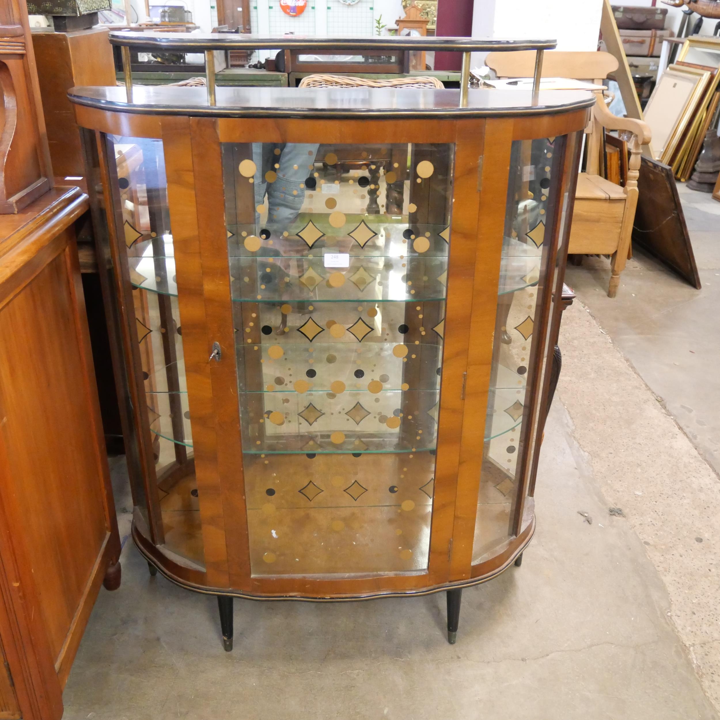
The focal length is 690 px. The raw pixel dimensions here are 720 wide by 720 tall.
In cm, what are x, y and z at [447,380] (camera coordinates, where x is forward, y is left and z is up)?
(138, -18, -4)

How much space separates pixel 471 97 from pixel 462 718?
129 centimetres

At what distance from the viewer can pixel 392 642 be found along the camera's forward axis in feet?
5.55

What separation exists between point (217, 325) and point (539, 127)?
686 mm

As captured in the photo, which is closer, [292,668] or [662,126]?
[292,668]

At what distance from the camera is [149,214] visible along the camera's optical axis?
51.1 inches

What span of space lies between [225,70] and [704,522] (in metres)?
3.43

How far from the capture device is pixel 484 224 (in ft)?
4.11

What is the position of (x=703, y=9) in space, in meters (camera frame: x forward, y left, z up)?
(6.54, -3.24, 3.31)

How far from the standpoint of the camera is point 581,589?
6.10 ft

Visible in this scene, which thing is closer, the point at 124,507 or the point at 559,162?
the point at 559,162

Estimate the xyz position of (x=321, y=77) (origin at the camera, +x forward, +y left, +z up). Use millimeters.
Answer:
(2232, 124, 910)

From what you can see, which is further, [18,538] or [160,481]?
[160,481]

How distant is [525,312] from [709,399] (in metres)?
1.76

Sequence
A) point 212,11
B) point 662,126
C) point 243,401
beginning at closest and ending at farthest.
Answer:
point 243,401 < point 662,126 < point 212,11

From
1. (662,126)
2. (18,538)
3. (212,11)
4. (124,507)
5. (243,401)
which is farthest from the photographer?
(212,11)

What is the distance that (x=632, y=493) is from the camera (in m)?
2.25

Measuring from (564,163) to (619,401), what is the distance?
1.69m

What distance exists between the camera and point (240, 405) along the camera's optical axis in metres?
1.43

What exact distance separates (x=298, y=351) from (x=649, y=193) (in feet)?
10.8

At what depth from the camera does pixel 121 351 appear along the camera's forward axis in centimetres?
153

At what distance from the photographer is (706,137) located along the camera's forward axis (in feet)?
18.8

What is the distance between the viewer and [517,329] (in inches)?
57.7
